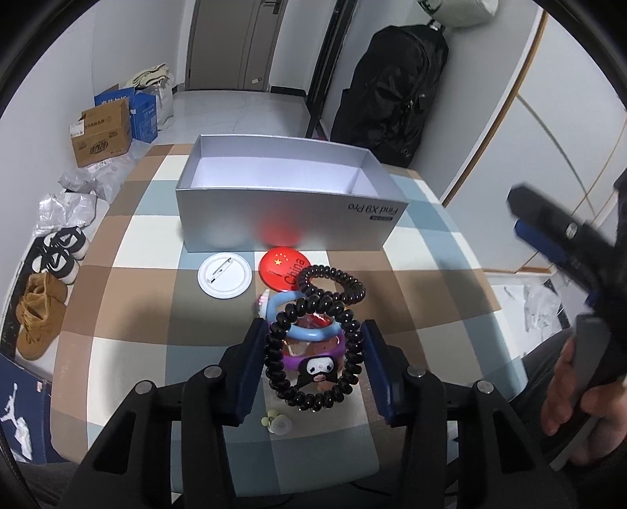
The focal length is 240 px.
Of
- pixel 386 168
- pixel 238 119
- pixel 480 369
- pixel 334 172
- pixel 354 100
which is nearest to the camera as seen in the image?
pixel 480 369

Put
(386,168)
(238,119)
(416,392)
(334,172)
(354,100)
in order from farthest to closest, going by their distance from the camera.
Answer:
(238,119) → (354,100) → (386,168) → (334,172) → (416,392)

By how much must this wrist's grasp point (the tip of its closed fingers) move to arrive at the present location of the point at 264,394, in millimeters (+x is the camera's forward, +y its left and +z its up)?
(2, 29, -44)

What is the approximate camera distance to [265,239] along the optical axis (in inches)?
7.49

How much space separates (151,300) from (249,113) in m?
1.746

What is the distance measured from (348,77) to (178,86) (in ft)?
6.136

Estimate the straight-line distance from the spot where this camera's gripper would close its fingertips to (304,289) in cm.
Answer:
3.5

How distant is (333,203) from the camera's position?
0.571 feet

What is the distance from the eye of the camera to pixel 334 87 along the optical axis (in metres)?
1.082

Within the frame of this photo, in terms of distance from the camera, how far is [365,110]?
0.452m

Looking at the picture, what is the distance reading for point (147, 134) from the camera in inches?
35.64

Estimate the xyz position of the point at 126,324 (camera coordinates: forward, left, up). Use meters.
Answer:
(0.130, 0.131, -0.041)

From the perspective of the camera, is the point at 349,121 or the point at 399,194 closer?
the point at 399,194

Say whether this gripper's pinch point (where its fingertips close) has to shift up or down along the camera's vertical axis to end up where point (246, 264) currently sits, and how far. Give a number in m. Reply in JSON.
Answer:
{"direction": "up", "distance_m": 0.037}

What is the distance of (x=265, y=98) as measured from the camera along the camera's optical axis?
5.774 feet

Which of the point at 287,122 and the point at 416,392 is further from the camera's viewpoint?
the point at 287,122

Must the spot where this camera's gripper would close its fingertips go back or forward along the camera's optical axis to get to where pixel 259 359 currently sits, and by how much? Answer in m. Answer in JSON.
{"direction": "back", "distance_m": 0.037}

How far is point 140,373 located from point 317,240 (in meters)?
0.172

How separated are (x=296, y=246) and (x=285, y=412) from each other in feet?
0.429

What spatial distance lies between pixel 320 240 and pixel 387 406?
158mm

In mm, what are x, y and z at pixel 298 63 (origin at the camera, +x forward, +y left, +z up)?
(1700, 137, 1952)

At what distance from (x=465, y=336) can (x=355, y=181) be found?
0.209m

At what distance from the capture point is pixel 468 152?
362 millimetres

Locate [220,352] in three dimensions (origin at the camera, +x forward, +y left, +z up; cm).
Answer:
(14.2, 5.9, -5.5)

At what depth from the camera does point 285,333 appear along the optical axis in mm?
114

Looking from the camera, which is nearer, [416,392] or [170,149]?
[416,392]

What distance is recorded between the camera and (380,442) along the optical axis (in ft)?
0.408
